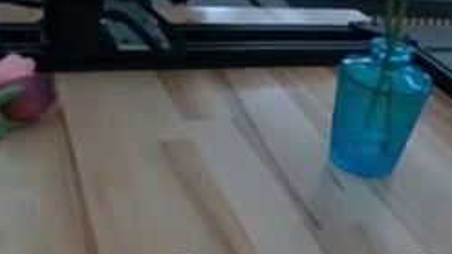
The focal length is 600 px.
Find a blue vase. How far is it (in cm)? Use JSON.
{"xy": [381, 88], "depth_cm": 42.3}
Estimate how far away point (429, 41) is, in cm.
331.8
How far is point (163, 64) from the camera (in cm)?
56.8
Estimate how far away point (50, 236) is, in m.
0.352
